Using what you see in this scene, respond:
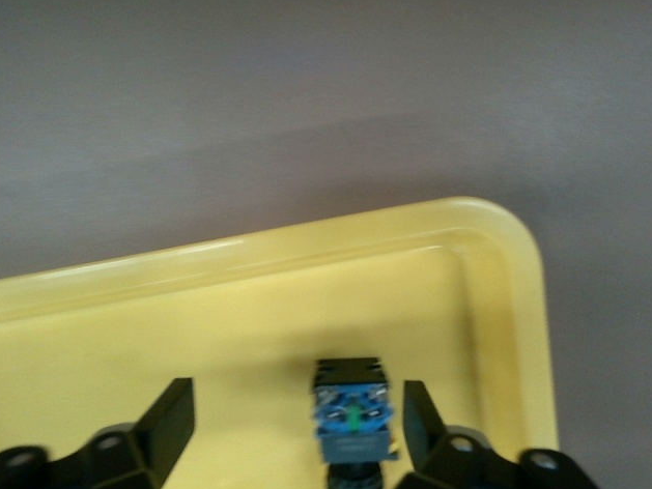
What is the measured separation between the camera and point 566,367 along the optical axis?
0.211 m

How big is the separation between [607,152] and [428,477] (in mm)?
185

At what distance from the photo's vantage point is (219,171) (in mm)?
195

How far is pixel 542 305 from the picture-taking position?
0.591 ft

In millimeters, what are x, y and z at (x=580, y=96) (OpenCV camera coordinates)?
(124, -72, 192)

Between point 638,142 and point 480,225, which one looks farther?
point 638,142

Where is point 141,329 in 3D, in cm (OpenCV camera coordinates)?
(-9.5, 4.4, 20.5)

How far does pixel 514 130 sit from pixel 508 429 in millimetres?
151

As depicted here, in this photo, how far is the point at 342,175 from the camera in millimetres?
196

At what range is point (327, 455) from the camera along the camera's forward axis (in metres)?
0.184

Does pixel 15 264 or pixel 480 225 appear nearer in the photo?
pixel 480 225

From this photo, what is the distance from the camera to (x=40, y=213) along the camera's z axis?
0.197 m

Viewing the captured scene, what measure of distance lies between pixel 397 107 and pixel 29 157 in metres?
0.179

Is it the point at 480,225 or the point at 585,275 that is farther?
the point at 585,275

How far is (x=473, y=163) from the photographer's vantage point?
0.196 metres

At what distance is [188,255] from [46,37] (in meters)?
0.128

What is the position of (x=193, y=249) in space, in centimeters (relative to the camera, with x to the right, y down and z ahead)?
(-5.7, 0.2, 17.1)

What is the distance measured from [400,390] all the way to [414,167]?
117 millimetres

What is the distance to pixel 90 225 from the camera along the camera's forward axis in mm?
198

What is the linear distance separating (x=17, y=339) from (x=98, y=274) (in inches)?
3.05

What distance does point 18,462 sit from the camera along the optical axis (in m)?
0.098
